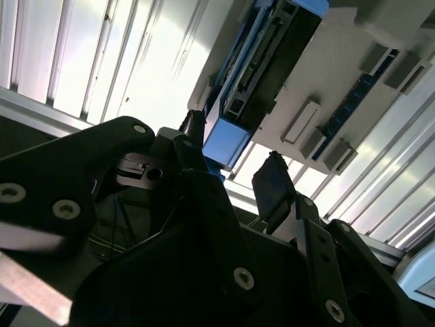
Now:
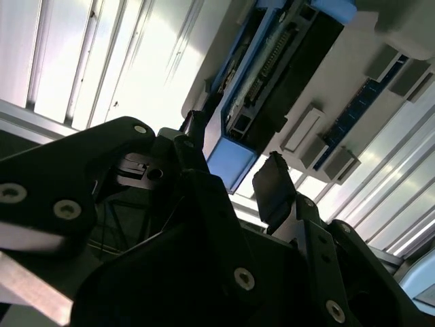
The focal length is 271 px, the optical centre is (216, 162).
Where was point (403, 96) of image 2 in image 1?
[396, 88]
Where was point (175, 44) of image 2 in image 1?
[182, 43]
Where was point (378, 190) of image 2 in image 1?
[377, 182]
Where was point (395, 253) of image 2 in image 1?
[396, 246]
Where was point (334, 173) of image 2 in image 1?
[332, 164]
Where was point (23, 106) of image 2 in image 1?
[43, 102]
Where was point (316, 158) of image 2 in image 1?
[314, 149]
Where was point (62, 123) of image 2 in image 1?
[78, 117]
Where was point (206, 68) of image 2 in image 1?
[210, 65]
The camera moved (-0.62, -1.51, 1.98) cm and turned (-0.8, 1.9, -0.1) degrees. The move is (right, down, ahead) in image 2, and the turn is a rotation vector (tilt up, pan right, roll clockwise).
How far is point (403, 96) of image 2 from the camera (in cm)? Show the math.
Match in image 1: (396, 88)
Lens distortion: small
With the camera's turn undone = (396, 88) rotated by (0.8, -1.9, 0.1) degrees = (384, 86)
Shift in x = 384 - 403 = -19 px
Pixels from centre = 384 - 216 = 168 px
Depth = (focal length × move right - pixels from centre × move ahead) / shift = (271 × (-0.62) - 168 × 1.98) / (-19) = (-168.02 - 332.64) / (-19) = -500.66 / (-19) = 26.4 cm
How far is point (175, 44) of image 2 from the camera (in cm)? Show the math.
Match in image 1: (182, 43)
Lens distortion: small
With the camera's turn undone = (182, 43) rotated by (0.8, -1.9, 0.1) degrees = (173, 38)
Shift in y = 38 - 44 = -6 px, too small to triangulate
Depth by eye ≈ 25.9 cm
